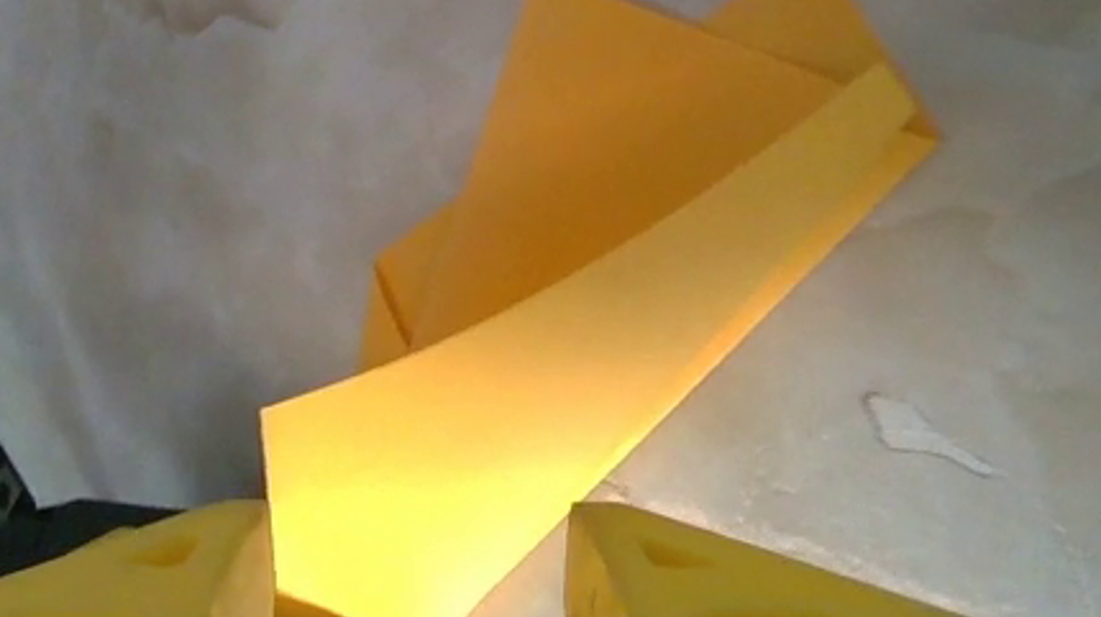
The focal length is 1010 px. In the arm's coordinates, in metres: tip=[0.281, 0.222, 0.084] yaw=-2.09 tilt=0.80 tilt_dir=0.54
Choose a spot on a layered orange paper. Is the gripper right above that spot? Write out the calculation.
Layered orange paper: pixel (667, 172)
Going straight down, the gripper lands at: (753, 376)
Offset right in the image: about -0.014 m
Offset up in the image: about 0.029 m
Image right, in the arm's axes = (cos(yaw), sin(yaw)) = (cos(-2.09), sin(-2.09)) = (-0.496, -0.868)
Image up, in the arm's axes = (-sin(yaw), cos(yaw)) = (0.868, -0.496)
Move = offset right * image right + offset up * image up = -0.014 * (-0.496, -0.868) + 0.029 * (0.868, -0.496) = (0.032, -0.002) m
Goal = tip + move = (0.281, 0.222) + (0.032, -0.002) = (0.313, 0.220) m
Length of the move = sqrt(0.032^2 + (-0.002)^2) = 0.032 m
Lined up (within 0.02 m)? 0.032 >= 0.02, so no
